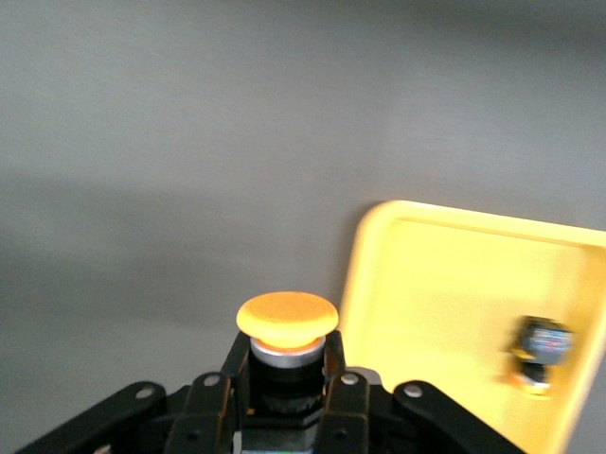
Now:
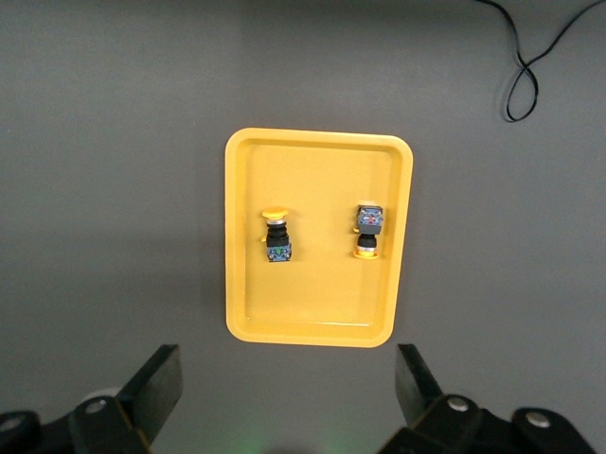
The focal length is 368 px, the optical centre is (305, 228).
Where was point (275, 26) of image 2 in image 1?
[460, 49]
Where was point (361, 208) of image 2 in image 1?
[534, 325]
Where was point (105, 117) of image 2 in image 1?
[172, 152]
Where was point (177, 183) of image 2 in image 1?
[268, 259]
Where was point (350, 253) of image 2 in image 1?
[498, 378]
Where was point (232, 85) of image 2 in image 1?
[378, 128]
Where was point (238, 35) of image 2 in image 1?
[402, 54]
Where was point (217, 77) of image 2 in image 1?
[358, 113]
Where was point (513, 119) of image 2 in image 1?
out of view
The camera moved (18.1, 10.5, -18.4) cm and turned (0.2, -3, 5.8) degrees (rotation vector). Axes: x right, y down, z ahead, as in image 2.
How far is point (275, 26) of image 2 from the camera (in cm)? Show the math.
Same point in image 1: (460, 49)
Lens distortion: small
With the camera's turn undone = (460, 49) rotated by (-0.2, 3, -5.8) degrees = (463, 31)
Shift in x = 463 - 275 = 188 px
Pixels from centre = 463 - 305 = 158 px
Depth = (focal length × move right - pixels from centre × move ahead) / shift = (368 × 18.1 - 158 × (-18.4)) / 188 = (6660.8 - (-2907.2)) / 188 = 9568 / 188 = 50.9 cm
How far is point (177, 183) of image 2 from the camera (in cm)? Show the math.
Same point in image 1: (268, 259)
Lens distortion: small
With the camera's turn undone = (268, 259) rotated by (-0.2, 3, -5.8) degrees = (291, 263)
Shift in x = 291 - 177 = 114 px
Pixels from centre = 291 - 305 = -14 px
Depth = (focal length × move right - pixels from centre × move ahead) / shift = (368 × 18.1 - (-14) × (-18.4)) / 114 = (6660.8 - 257.6) / 114 = 6403.2 / 114 = 56.2 cm
